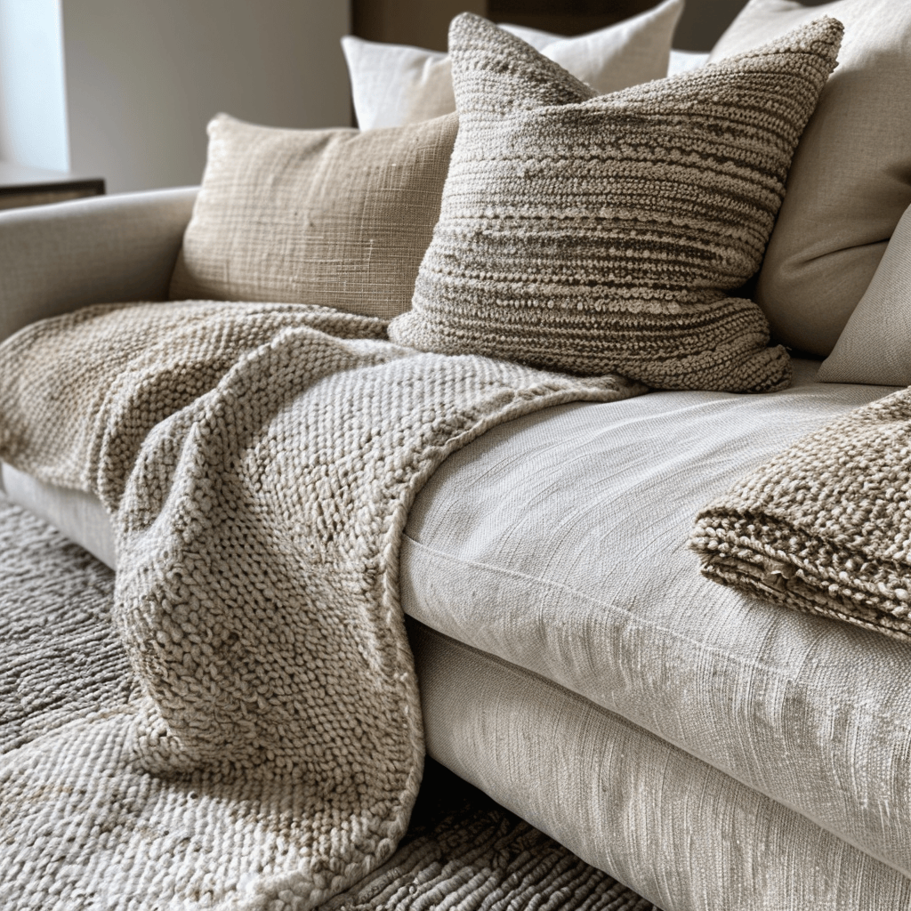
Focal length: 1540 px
Before I do anything, I need to know how wide the woven textured pillow at (615,214) is. 1.5 ft
What is the depth value of the woven textured pillow at (615,214)? 5.3 ft
